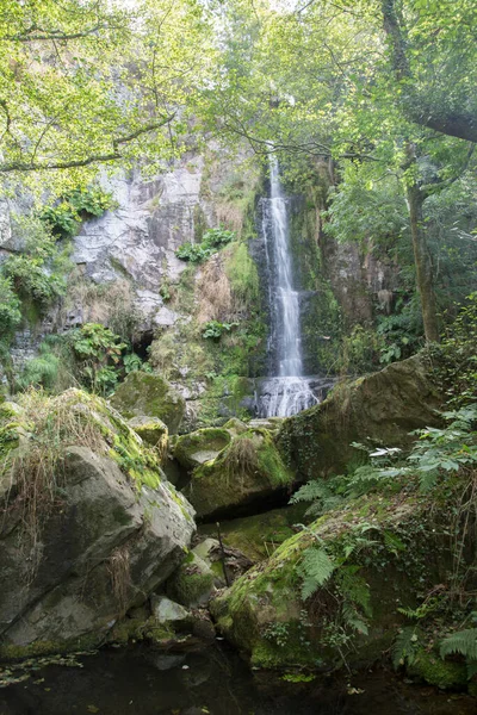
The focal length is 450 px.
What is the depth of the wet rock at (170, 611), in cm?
432.4
